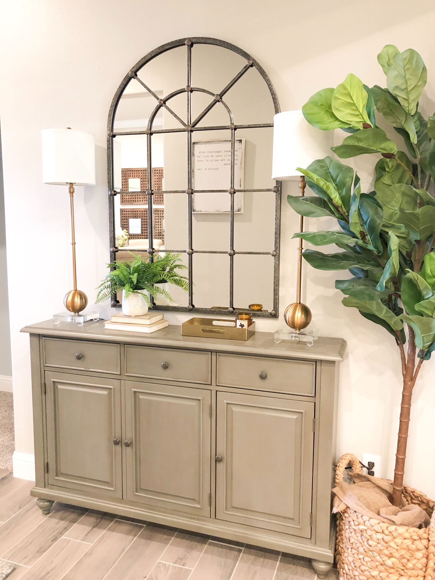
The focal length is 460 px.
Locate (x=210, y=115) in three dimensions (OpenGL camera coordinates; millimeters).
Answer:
(-33, 821, -2166)

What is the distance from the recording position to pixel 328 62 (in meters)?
1.97

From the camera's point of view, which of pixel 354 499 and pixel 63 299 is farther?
pixel 63 299

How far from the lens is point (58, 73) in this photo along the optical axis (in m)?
2.42

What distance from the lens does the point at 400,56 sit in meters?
1.59

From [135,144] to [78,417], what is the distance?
1365mm

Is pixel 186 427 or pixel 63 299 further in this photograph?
pixel 63 299

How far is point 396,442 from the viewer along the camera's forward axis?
2045 millimetres

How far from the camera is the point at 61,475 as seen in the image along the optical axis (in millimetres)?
2277

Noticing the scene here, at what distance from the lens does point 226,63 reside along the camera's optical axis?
83.4 inches

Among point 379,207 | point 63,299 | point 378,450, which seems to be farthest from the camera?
point 63,299

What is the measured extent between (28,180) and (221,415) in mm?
1665

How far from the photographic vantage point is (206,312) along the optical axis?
2.27 meters

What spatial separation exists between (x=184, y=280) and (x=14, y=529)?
4.69ft

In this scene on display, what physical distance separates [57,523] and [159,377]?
931 millimetres

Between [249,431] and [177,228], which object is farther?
[177,228]

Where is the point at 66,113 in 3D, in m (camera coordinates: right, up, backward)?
(-0.80, 0.93, -2.44)

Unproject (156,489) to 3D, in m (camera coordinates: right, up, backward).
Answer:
(-0.28, -0.91, -2.09)

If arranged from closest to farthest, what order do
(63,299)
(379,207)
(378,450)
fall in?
(379,207), (378,450), (63,299)

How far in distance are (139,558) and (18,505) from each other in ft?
2.64

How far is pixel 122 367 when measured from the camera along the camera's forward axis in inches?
82.7

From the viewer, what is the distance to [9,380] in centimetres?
399

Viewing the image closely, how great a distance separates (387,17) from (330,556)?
2184 mm
